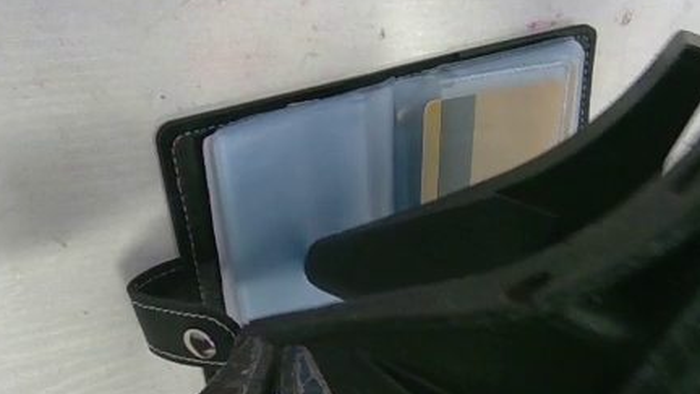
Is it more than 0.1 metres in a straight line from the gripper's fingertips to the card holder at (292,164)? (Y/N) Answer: N.
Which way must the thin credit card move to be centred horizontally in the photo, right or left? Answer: left
